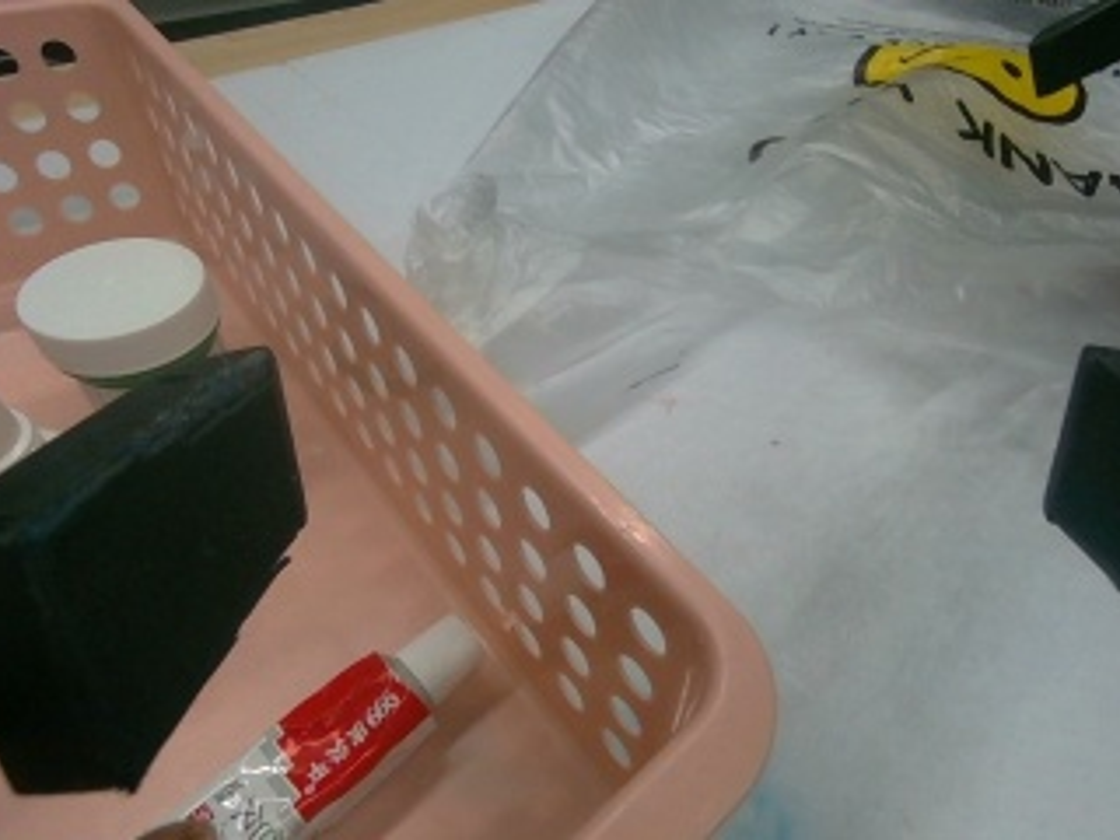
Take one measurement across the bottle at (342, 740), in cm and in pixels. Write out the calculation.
Actual span ≈ 2.2 cm
Edge pixels: (308, 700), (379, 782)
Span in the image = sqrt((379 - 308)^2 + (782 - 700)^2) = 108 px
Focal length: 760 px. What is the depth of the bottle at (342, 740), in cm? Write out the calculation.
Depth = focal length * actual span / span in the image = 760 * 2.2 / 108 = 15.5 cm
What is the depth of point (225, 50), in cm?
41.3
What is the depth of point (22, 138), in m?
0.235
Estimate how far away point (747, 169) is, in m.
0.343
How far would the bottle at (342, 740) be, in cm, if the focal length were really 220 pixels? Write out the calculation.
Depth = focal length * actual span / span in the image = 220 * 2.2 / 108 = 4.5 cm
